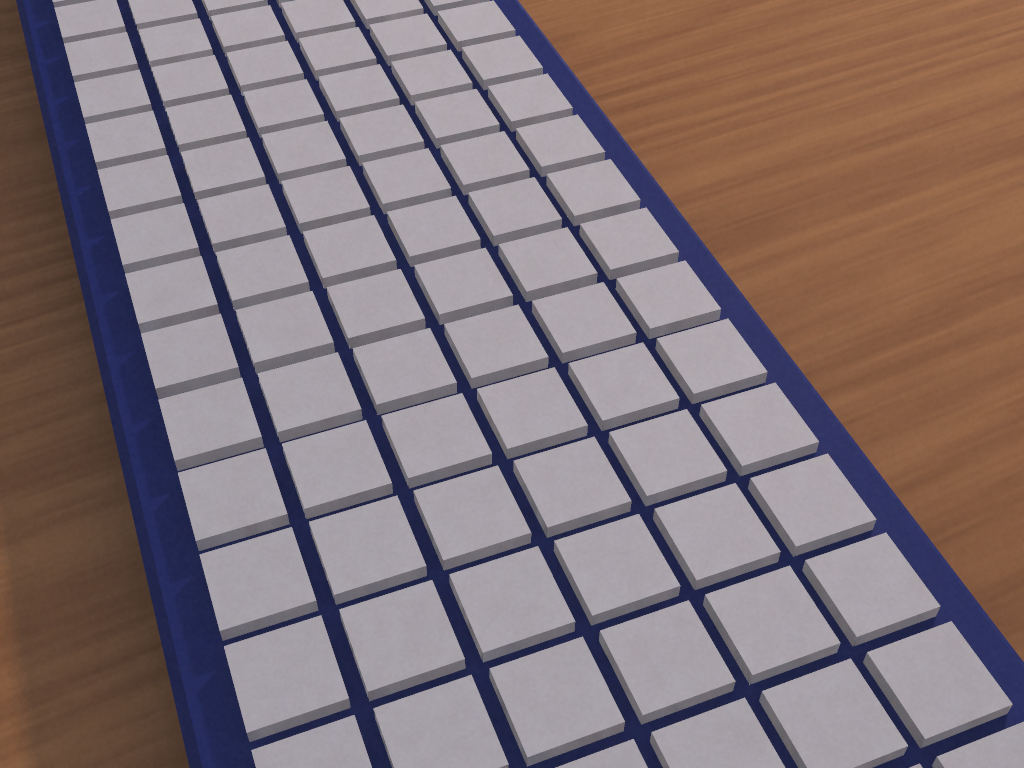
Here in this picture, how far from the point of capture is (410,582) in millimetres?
208

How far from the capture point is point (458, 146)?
11.31 inches

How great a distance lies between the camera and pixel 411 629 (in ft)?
0.65

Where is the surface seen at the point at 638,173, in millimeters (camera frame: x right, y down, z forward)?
(29, -49, 285)

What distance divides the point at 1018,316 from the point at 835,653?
0.11 m

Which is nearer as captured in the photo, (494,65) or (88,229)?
(88,229)

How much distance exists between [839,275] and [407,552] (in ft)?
0.43

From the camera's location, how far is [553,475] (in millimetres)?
220

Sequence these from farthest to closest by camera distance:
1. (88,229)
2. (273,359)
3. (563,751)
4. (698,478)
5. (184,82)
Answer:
(184,82) > (88,229) > (273,359) > (698,478) > (563,751)

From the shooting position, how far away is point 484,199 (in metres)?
0.27

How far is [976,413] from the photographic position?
0.25 m

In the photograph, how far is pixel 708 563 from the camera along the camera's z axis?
0.21 m

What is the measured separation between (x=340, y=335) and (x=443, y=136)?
6.7 cm

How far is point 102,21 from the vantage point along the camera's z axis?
32.4 centimetres

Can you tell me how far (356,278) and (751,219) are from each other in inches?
3.91

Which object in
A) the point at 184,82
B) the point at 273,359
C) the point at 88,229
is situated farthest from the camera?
the point at 184,82

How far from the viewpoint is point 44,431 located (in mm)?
249

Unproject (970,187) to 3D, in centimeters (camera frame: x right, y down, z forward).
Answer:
(11.4, -4.9, 30.5)

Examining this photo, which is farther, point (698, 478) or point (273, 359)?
point (273, 359)

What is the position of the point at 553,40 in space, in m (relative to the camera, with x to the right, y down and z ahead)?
(0.012, -0.098, 0.351)

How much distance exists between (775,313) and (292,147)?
117 millimetres

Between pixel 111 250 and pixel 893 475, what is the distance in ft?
0.56
